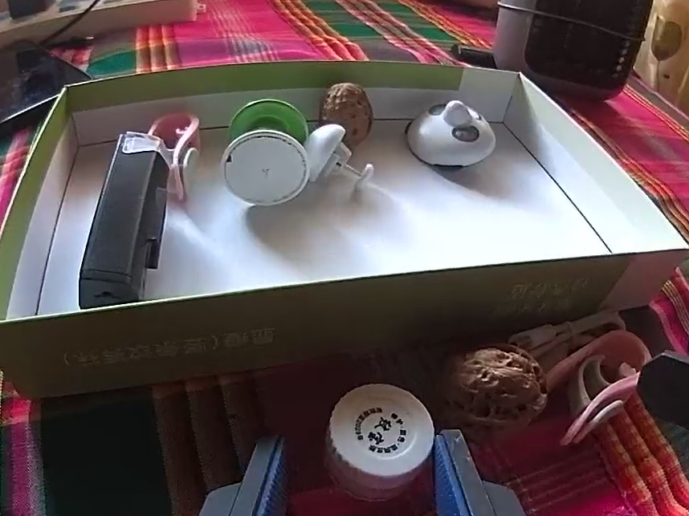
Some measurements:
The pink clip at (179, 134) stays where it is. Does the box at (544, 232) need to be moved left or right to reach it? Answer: left
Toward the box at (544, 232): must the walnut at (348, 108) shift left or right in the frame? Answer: right
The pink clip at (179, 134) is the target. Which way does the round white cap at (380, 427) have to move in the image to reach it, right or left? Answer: left
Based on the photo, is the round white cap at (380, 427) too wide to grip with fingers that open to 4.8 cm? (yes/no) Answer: No.
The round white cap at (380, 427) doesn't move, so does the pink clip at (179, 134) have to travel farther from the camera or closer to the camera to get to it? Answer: closer
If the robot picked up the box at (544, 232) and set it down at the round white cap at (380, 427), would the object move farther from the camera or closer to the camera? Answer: closer
